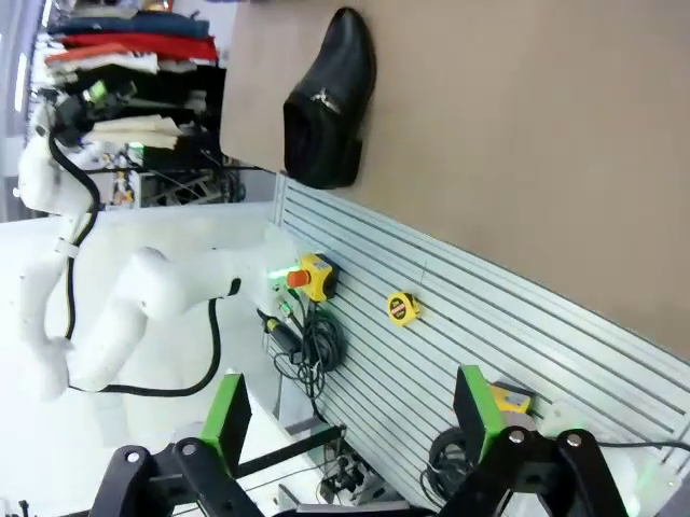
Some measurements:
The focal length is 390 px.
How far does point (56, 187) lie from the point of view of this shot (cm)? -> 62 cm
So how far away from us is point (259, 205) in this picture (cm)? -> 225 cm
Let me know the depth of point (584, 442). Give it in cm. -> 9 cm
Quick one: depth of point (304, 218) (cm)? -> 93 cm
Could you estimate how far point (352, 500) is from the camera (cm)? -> 81 cm
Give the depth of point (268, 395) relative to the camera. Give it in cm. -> 264 cm
